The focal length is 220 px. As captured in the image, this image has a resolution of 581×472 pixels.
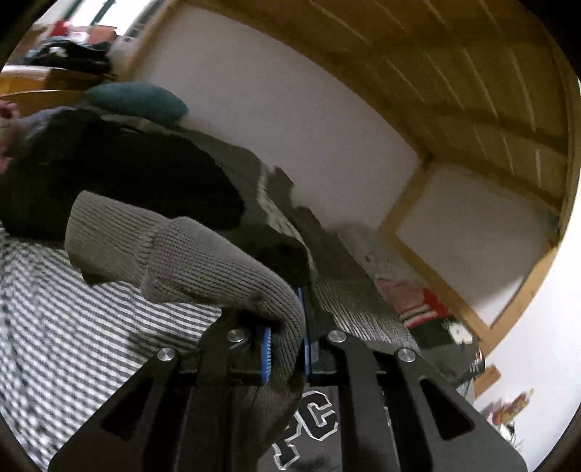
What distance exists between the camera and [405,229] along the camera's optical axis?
1.457 m

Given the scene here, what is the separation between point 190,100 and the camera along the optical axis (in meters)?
0.910

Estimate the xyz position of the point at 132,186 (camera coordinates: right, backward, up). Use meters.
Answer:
(-0.317, -0.367, 0.111)

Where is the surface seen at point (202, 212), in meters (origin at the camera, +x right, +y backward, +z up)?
(-0.205, -0.507, 0.068)

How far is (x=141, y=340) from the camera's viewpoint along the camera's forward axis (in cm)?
24.5

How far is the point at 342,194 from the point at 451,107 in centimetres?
89.0

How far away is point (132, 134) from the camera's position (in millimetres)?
388

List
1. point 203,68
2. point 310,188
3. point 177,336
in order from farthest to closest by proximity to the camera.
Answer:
1. point 310,188
2. point 203,68
3. point 177,336

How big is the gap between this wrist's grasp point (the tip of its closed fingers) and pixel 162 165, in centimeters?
45.4

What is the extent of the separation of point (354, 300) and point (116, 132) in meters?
0.923

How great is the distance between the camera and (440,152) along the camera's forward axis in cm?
116.0

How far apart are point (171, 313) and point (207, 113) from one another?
1.041 meters

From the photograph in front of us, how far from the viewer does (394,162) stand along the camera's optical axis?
1.394 m

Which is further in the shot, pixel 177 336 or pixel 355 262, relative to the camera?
pixel 355 262

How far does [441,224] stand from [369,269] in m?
0.628

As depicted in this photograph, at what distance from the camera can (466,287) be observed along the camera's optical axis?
0.955 metres

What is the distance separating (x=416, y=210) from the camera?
1.408m

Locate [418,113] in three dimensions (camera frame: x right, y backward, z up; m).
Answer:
(0.712, -0.920, 0.693)

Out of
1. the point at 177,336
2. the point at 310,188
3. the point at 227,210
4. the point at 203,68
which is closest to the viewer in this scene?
the point at 177,336

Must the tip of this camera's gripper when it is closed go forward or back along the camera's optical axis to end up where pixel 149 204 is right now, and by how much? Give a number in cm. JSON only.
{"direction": "forward", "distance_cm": 26.9}

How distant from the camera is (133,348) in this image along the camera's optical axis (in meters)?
0.225

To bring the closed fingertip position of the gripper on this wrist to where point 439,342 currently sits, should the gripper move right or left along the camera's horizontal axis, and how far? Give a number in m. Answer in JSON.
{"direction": "right", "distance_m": 0.623}

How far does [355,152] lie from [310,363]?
1423mm

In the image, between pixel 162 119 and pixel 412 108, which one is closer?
pixel 162 119

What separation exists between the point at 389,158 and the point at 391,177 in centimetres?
15.2

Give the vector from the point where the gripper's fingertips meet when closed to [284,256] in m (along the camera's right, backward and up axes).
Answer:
(-0.009, -0.465, -0.006)

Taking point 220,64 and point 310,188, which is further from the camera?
point 310,188
